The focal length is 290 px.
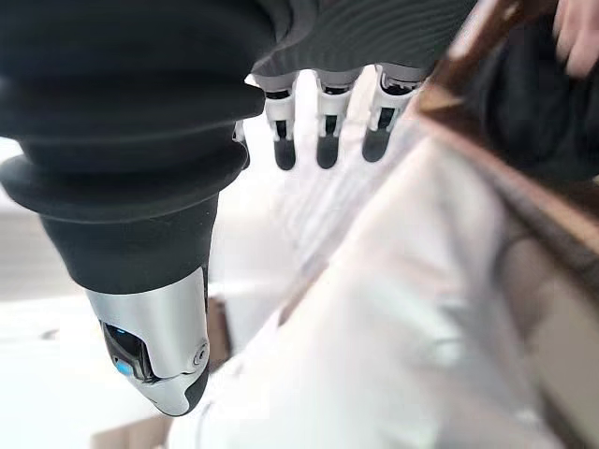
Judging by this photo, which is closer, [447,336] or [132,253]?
[132,253]

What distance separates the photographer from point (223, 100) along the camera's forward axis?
0.06 m

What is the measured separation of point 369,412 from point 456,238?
0.642ft

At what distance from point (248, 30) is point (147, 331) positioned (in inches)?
3.48

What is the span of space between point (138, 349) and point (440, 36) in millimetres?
137

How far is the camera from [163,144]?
0.06m

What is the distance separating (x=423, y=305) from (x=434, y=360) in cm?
4.9

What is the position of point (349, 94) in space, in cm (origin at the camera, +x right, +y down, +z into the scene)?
(3.2, -7.4, 15.0)

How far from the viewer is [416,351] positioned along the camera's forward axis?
0.901 ft

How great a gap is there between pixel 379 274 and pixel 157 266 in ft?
0.89

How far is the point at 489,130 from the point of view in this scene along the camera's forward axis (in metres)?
0.31

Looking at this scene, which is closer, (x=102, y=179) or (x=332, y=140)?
(x=102, y=179)

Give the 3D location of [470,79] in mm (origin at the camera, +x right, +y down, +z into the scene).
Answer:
(243, -212, 391)

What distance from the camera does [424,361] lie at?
0.883ft

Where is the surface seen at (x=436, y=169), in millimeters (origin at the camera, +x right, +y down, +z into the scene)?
(181, -84, 357)

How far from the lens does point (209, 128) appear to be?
6.8 centimetres

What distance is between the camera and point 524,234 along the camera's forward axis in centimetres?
30.1

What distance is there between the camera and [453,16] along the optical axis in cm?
8.1

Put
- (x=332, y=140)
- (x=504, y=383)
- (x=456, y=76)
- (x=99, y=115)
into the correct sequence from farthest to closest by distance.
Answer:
1. (x=456, y=76)
2. (x=504, y=383)
3. (x=332, y=140)
4. (x=99, y=115)

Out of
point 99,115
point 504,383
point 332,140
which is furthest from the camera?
point 504,383

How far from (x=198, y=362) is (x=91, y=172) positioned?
0.08 m

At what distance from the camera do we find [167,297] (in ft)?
0.30

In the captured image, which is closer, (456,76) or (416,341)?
(416,341)
